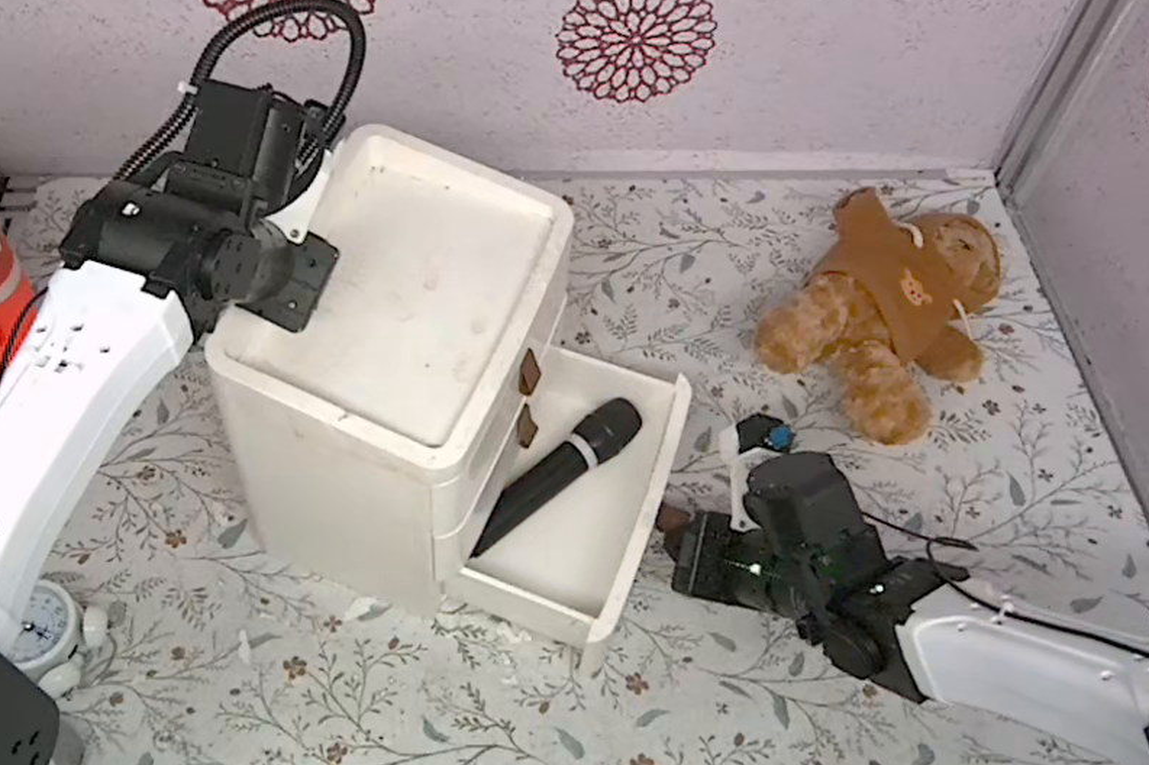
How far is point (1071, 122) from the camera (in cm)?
117.6
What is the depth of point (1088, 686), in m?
0.520
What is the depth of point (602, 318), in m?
1.116
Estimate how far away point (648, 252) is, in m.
1.183
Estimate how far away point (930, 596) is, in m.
0.647
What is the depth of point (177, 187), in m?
0.608
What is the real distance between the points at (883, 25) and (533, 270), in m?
0.558
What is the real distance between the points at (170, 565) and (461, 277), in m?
0.373
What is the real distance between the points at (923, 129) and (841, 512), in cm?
68.8
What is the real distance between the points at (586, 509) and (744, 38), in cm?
53.1
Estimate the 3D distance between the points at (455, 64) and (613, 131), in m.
0.208
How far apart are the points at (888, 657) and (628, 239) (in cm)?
60.8
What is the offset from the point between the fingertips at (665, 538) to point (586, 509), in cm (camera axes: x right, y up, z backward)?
-6.0, 1.1, -6.5
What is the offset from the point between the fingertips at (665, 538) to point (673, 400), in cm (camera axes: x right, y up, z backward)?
1.6, 11.1, -5.1
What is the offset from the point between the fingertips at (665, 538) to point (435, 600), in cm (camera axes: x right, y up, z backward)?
-19.6, -5.2, 0.3
